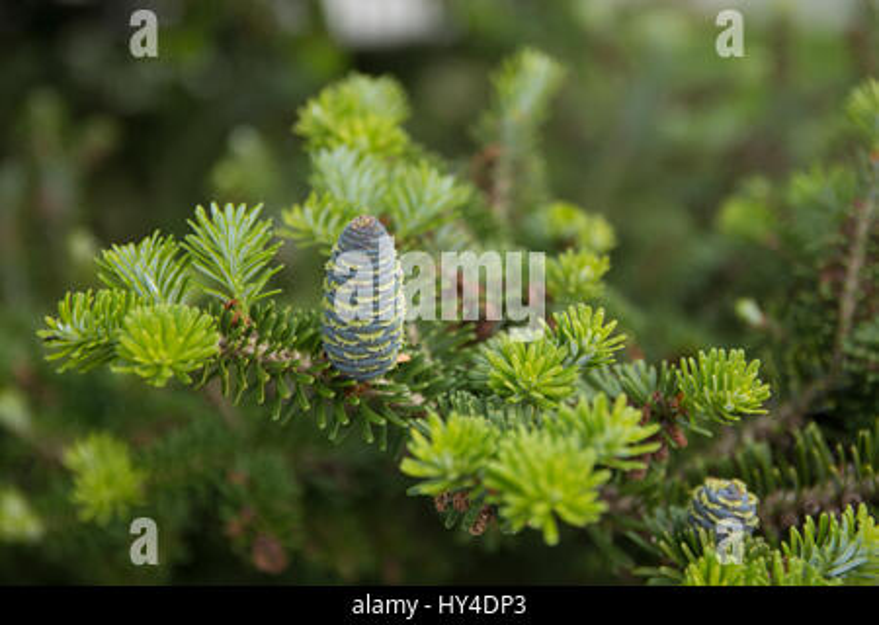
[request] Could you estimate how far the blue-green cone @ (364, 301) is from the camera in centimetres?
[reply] 37 cm.
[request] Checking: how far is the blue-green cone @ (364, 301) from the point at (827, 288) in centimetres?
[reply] 24 cm.
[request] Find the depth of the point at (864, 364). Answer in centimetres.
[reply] 45 cm.
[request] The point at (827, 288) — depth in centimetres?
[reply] 48 cm.
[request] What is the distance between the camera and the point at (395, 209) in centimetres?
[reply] 45 cm.
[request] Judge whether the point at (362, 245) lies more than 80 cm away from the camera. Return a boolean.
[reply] False
